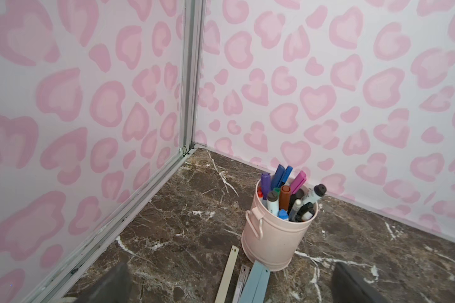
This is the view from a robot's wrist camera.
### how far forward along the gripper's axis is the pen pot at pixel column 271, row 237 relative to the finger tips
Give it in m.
0.151

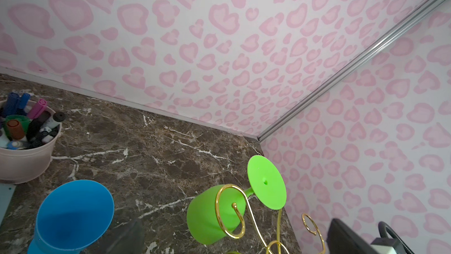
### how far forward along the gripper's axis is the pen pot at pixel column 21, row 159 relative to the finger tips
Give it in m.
0.177

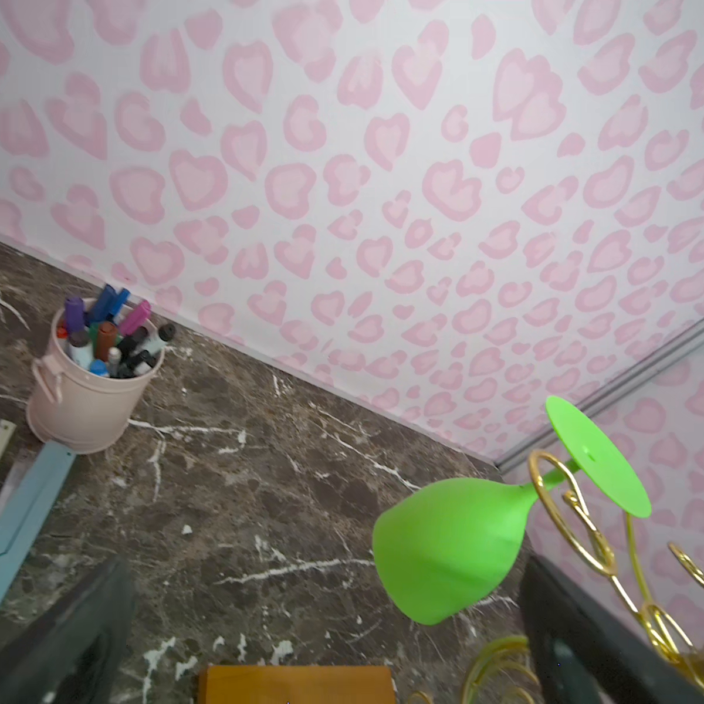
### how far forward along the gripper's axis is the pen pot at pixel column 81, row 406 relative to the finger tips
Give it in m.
0.227

